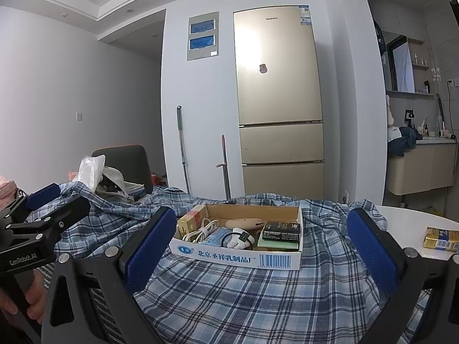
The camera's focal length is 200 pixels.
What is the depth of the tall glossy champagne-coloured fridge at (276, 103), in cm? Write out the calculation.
Actual size: about 51.1 cm
Endpoints: (238, 105), (320, 101)
Apparent size = sqrt((320 - 238)^2 + (105 - 101)^2) = 82 px
Depth = focal length * actual size / apparent size = 200 * 51.1 / 82 = 124.6 cm
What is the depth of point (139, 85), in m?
2.945
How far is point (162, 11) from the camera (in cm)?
177.9
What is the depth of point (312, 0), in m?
1.543
